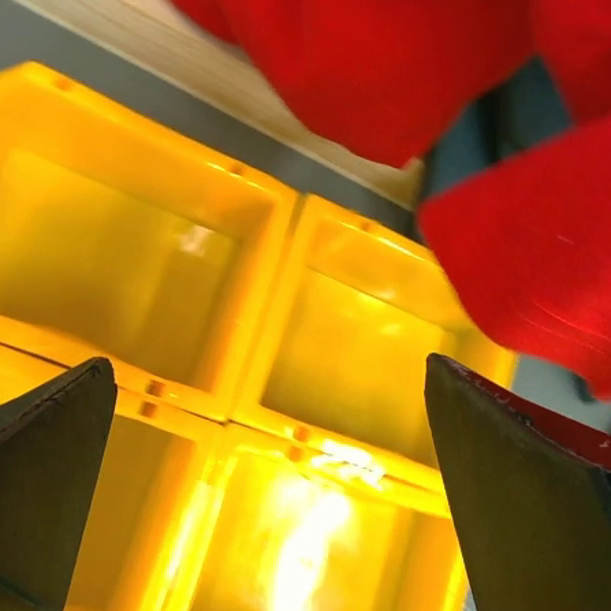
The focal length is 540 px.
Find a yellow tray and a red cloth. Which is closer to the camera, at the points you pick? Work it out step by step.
Yellow tray: pixel (60, 227), depth ≈ 30.3 cm
Red cloth: pixel (565, 254), depth ≈ 12.6 cm
Depths: 12.6 < 30.3
Closer to the camera: red cloth
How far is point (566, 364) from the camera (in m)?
0.144
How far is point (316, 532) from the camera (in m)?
0.316
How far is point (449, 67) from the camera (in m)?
0.185
